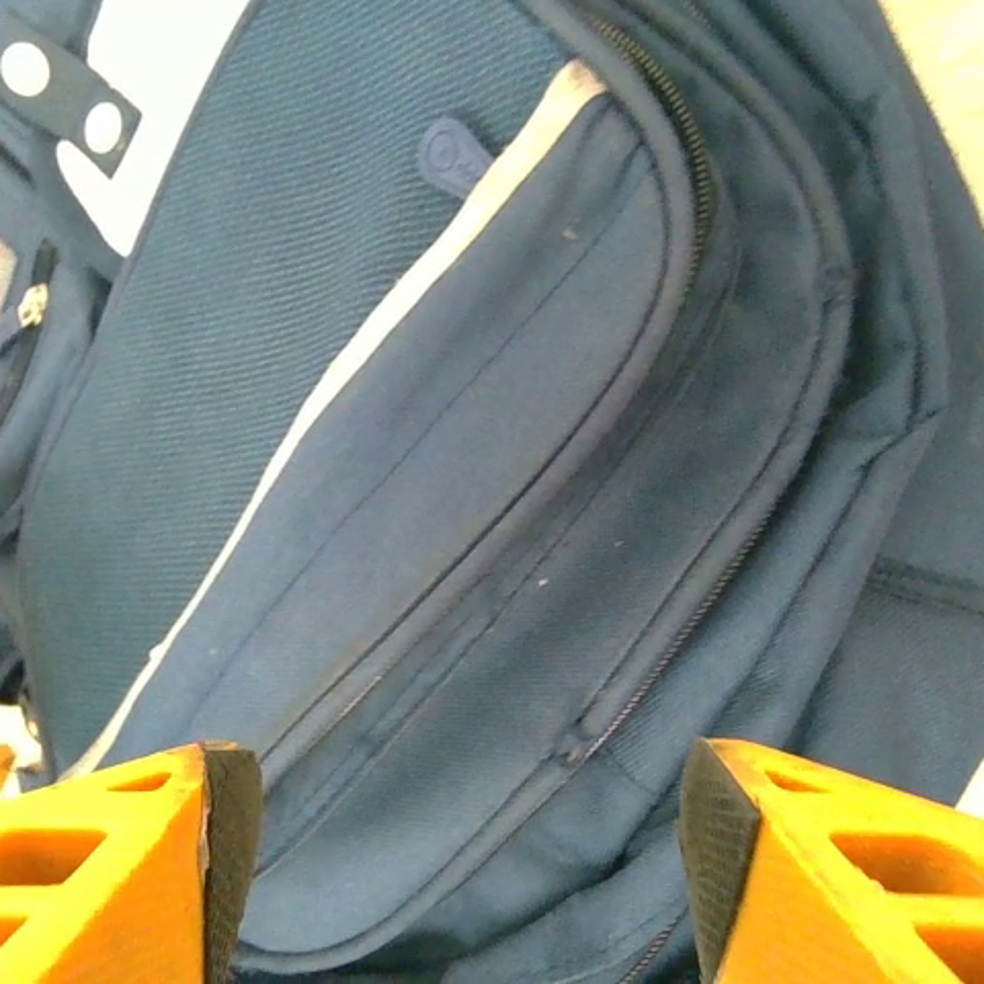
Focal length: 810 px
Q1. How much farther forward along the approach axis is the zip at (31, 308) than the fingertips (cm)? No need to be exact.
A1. 20 centimetres

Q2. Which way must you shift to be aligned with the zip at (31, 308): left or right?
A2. Left

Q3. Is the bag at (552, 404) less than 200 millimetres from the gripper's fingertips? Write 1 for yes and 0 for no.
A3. 1

